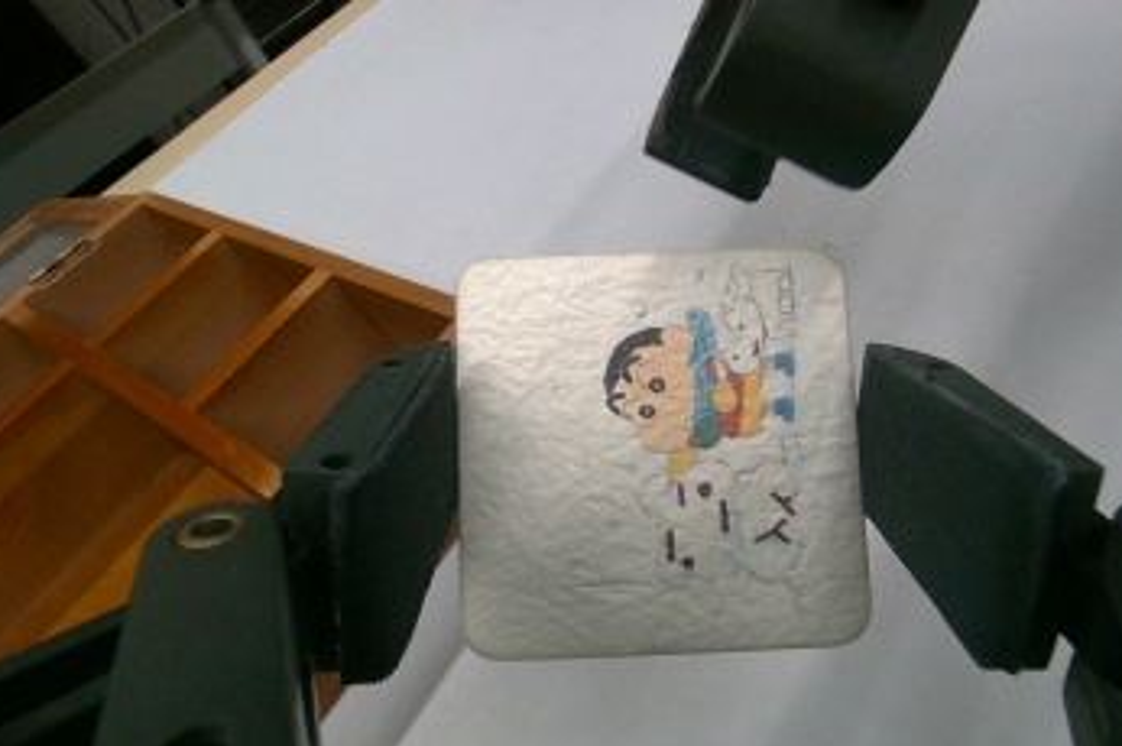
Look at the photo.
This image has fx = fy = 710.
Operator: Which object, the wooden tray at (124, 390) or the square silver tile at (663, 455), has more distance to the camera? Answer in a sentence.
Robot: Between the square silver tile at (663, 455) and the wooden tray at (124, 390), the one that lies farther from the camera is the wooden tray.
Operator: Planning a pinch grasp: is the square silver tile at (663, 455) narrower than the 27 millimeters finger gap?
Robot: no
